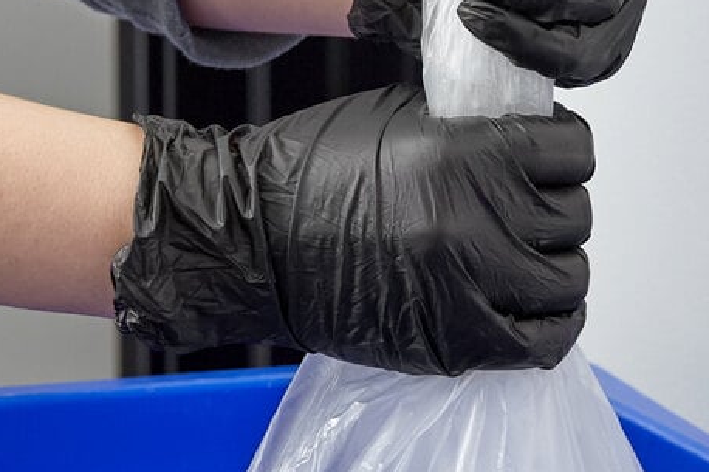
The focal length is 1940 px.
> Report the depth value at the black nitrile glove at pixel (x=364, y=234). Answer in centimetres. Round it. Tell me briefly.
63 cm, roughly.
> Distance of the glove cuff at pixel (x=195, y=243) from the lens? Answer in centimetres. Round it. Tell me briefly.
Its depth is about 65 cm.
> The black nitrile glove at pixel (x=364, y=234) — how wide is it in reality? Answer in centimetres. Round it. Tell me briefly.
Just about 9 cm.
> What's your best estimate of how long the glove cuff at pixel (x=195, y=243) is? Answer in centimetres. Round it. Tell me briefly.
That's around 7 cm.
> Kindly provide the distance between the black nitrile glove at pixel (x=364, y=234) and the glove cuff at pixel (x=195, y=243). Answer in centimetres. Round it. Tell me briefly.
They're about 6 cm apart.
